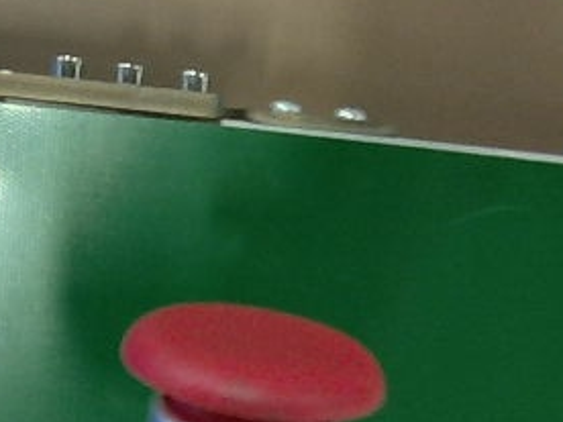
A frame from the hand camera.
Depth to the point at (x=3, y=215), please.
8.0 inches
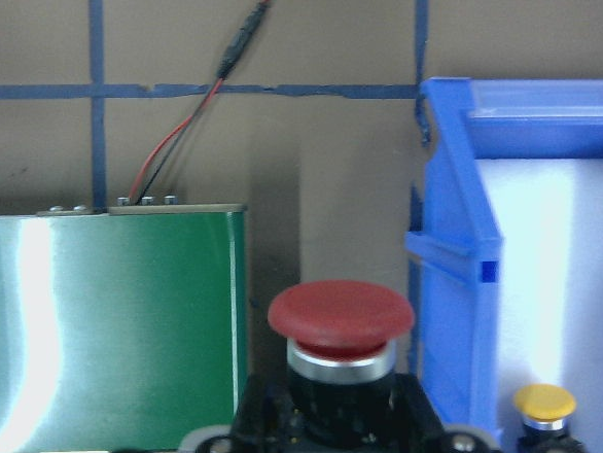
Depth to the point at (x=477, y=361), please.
9.3 inches
